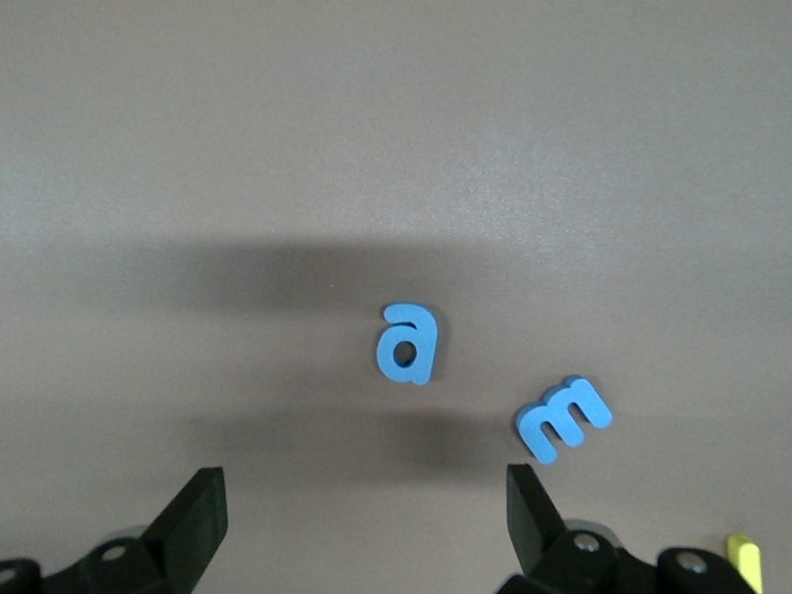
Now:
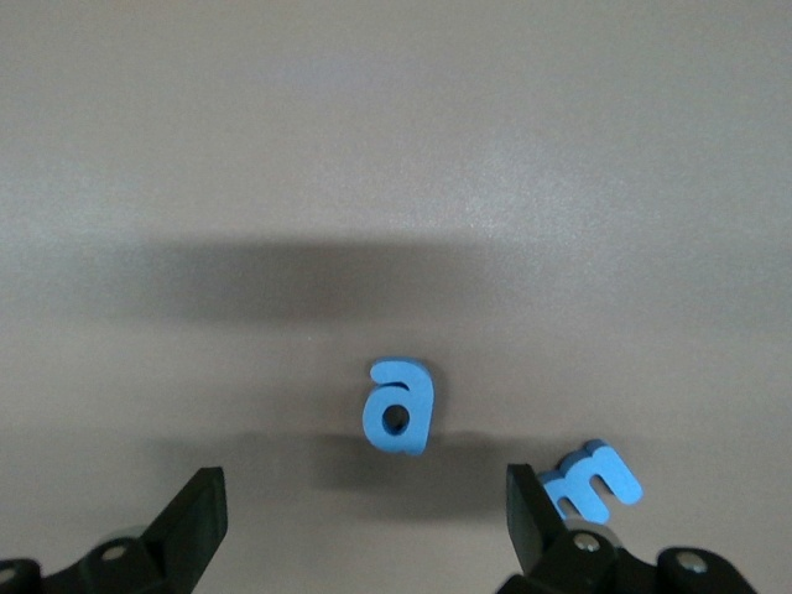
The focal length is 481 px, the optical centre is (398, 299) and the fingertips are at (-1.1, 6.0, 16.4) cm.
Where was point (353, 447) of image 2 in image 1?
[365, 389]
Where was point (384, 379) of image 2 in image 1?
[395, 319]
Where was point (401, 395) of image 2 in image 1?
[410, 333]
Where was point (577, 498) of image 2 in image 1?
[556, 422]
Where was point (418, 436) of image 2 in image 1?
[424, 368]
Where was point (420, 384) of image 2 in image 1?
[426, 324]
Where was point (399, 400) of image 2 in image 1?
[408, 337]
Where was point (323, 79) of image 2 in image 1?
[336, 74]
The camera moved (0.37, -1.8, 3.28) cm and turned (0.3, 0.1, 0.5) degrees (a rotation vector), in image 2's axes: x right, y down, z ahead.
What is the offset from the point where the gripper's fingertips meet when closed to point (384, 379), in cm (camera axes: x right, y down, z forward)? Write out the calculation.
Match in image 1: (395, 319)
Lens distortion: small
With the camera's turn undone = (395, 319) rotated by (-0.3, -0.1, -0.5) degrees = (394, 322)
Shift in y = 322 - 379 = -57 px
Pixels from centre = 322 - 299 = 23 px
Depth = (focal length × move down - pixels from centre × move ahead) / shift = (481 × (-1.8) - 23 × 3.28) / (-57) = (-865.8 - 75.44) / (-57) = -941.24 / (-57) = 16.5 cm
Right of the camera = (x - centre x) × depth / focal length = (384 - 398) × 16.5 / 481 = -0.5 cm
Down from the camera = (y - centre y) × depth / focal length = (379 - 299) × 16.5 / 481 = 2.7 cm
From the fingertips = (right, down, depth) - fingertips = (-0.5, 2.7, 16.5) - (-1.1, 6.0, 16.4) = (0.6, -3.3, 0.1) cm
Would the fingertips close on that exact spot? no
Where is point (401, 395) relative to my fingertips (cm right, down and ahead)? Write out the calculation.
Match in image 1: (410, 333)
Lens distortion: small
With the camera's turn undone = (410, 333) rotated by (-0.3, -0.1, -0.5) degrees = (409, 335)
Shift in y = 335 - 395 = -60 px
Pixels from centre = 335 - 299 = 36 px
Depth = (focal length × move down - pixels from centre × move ahead) / shift = (481 × (-1.8) - 36 × 3.28) / (-60) = (-865.8 - 118.08) / (-60) = -983.88 / (-60) = 16.4 cm
Right of the camera = (x - centre x) × depth / focal length = (401 - 398) × 16.4 / 481 = 0.1 cm
Down from the camera = (y - centre y) × depth / focal length = (395 - 299) × 16.4 / 481 = 3.3 cm
From the fingertips = (right, down, depth) - fingertips = (0.1, 3.3, 16.4) - (-1.1, 6.0, 16.4) = (1.2, -2.7, 0.0) cm
Would the fingertips close on that exact spot? no
